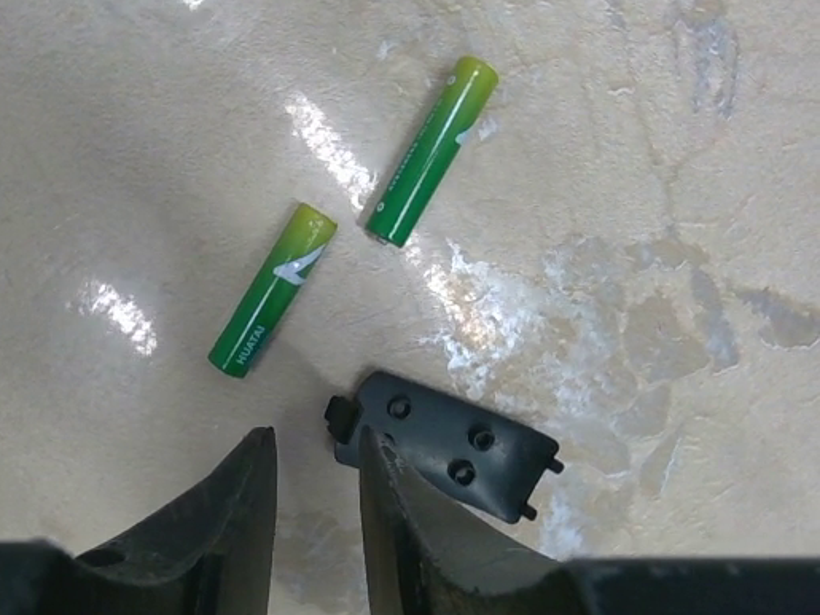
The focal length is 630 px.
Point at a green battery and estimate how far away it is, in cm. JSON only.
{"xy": [449, 121], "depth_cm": 13.7}
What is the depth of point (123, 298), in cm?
14.7
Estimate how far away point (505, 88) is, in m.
0.145
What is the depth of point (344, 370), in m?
0.161
